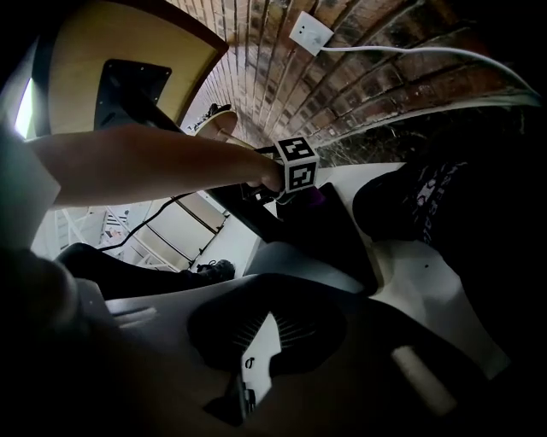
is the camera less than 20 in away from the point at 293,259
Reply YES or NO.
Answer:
YES
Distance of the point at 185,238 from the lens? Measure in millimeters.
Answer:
Roughly 2224 mm.
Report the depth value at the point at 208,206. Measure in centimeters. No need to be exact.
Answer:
Approximately 283 cm.
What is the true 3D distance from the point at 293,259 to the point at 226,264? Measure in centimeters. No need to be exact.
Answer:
I get 47 cm.
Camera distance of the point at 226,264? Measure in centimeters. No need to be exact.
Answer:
The depth is 62 cm.
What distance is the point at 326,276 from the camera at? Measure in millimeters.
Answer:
Its depth is about 212 mm.
